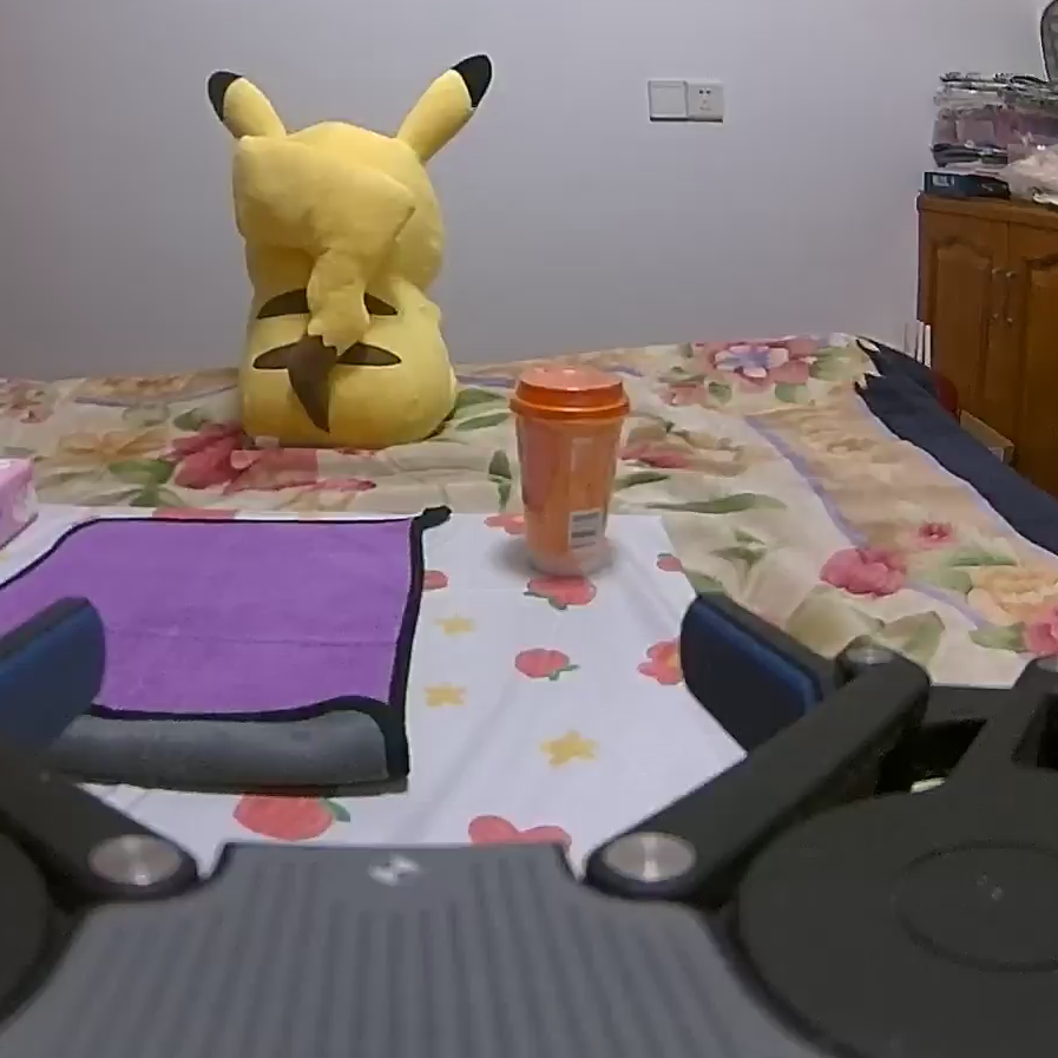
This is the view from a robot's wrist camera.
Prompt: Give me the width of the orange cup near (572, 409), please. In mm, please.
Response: 65 mm, roughly.

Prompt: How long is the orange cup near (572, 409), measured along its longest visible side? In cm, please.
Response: 14.2 cm or so.

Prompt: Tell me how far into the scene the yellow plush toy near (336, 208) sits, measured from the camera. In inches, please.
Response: The yellow plush toy near (336, 208) sits about 34.0 in away.

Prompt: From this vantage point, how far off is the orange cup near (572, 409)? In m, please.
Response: The camera is 0.560 m from the orange cup near (572, 409).

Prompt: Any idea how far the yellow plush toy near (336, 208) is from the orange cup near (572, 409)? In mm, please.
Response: 402 mm

